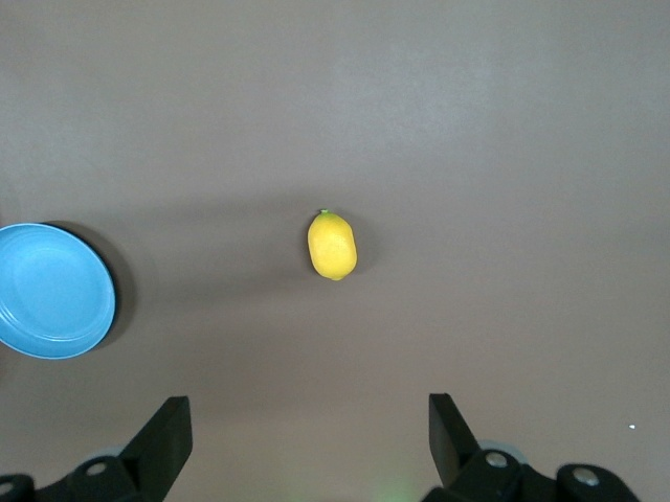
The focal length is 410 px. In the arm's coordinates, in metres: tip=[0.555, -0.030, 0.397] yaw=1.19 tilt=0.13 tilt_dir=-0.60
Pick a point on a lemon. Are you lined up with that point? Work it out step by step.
Lemon: at (331, 243)
Spot straight below the gripper: (333, 234)
Error right in the image ≈ -0.002 m
Error up in the image ≈ -0.011 m
Image right, in the arm's axes = (cos(yaw), sin(yaw)) = (cos(1.19), sin(1.19)) = (0.372, 0.928)
Image up, in the arm's axes = (-sin(yaw), cos(yaw)) = (-0.928, 0.372)
Move = error right × image right + error up × image up = -0.002 × (0.372, 0.928) + (-0.011) × (-0.928, 0.372) = (0.009, -0.006) m
Target = tip + move = (0.555, -0.030) + (0.009, -0.006) = (0.564, -0.036) m
Distance to move = √(0.009² + (-0.006)²) = 0.011 m
Lined up (within 0.02 m)? 0.011 < 0.02, so yes
